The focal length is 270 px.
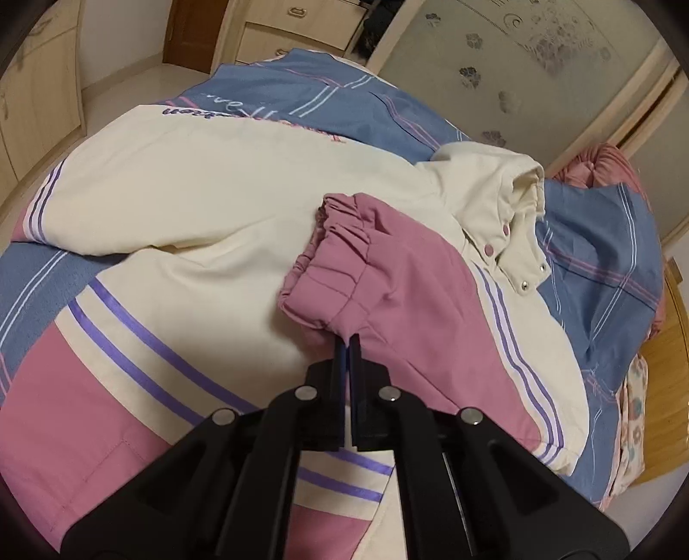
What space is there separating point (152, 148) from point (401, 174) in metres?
0.26

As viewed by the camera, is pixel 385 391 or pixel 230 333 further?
pixel 230 333

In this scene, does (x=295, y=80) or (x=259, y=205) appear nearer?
(x=259, y=205)

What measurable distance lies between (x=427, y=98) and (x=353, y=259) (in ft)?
2.98

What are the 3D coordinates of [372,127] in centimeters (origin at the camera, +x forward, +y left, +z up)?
(37.8, -4.4, 23.5)

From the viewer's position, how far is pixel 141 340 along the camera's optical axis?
11.2 cm

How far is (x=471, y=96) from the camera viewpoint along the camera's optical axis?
695 millimetres

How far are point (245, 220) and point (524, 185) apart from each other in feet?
1.69

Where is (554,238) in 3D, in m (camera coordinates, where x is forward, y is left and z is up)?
(0.546, -0.564, 0.098)

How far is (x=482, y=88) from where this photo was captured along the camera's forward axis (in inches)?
25.80

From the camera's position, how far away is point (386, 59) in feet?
2.20

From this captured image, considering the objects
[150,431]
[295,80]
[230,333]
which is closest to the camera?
[150,431]

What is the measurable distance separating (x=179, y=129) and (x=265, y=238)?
0.16 meters

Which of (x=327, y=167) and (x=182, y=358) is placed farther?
(x=327, y=167)

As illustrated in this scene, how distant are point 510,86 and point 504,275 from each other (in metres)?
0.81

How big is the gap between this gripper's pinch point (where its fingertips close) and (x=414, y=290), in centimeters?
5.2

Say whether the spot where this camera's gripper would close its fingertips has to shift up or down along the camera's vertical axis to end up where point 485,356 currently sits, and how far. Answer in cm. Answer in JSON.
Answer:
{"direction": "down", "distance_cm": 2.6}

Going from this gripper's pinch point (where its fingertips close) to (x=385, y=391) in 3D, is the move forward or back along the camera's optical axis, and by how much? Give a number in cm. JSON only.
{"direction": "back", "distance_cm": 5.2}

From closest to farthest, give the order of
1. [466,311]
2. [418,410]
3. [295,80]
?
[418,410] < [466,311] < [295,80]

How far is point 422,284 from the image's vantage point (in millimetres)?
151

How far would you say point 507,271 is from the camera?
0.30 meters

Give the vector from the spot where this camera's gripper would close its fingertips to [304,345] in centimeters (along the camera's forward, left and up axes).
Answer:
(3.3, 2.5, -1.0)

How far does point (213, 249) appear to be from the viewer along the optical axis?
0.16m

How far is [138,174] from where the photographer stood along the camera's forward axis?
0.500 feet

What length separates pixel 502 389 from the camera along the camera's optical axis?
16.7 cm

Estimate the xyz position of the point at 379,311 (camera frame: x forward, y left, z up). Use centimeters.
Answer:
(13.9, -1.8, -2.0)

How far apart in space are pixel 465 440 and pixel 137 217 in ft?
0.69
